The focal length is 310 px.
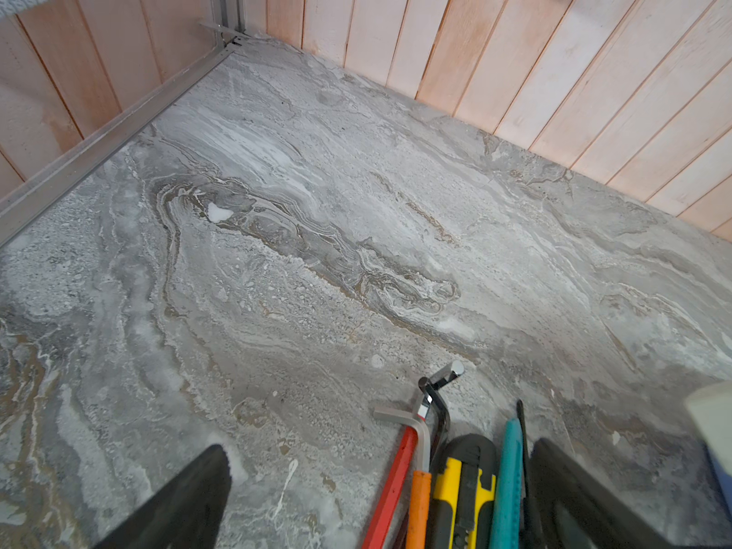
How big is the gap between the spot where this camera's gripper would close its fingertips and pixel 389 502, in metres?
0.125

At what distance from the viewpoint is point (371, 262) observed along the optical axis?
289mm

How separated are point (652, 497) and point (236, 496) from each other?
31.5cm

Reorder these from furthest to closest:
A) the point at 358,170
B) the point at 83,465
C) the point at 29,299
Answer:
the point at 358,170
the point at 29,299
the point at 83,465

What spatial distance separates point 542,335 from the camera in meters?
0.292

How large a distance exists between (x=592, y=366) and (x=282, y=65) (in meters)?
0.493

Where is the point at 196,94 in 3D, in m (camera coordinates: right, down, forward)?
(-0.185, -0.184, 0.352)

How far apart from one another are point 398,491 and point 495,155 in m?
0.414

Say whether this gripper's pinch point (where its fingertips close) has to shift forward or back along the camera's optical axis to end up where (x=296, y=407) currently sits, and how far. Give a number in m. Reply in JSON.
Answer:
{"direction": "forward", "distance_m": 0.118}

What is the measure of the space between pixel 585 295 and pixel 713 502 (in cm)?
18.9

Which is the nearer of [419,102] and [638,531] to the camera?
[638,531]

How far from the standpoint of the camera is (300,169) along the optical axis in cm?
32.9

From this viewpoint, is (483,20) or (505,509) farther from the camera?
(483,20)

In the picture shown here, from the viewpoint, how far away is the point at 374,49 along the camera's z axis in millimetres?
464

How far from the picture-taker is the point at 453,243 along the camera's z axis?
0.327m

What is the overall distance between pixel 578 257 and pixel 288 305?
0.344 m

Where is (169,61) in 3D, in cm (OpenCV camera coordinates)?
(-25.1, -25.6, 41.4)

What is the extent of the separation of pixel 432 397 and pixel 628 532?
0.171 metres

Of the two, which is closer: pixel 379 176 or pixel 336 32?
pixel 379 176

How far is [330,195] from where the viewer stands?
0.320 m

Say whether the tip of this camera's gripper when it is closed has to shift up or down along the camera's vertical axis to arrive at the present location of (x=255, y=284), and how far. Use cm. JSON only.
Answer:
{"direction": "up", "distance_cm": 4.5}

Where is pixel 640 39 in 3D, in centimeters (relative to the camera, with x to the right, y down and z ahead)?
(34.5, -27.6, 37.8)

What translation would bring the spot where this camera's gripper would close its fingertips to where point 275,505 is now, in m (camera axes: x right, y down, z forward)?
(-0.056, 0.074, 0.089)

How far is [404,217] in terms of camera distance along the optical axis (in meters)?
0.328

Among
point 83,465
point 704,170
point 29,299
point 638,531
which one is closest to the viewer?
point 638,531

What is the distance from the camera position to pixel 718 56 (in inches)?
14.56

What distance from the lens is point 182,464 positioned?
18.2cm
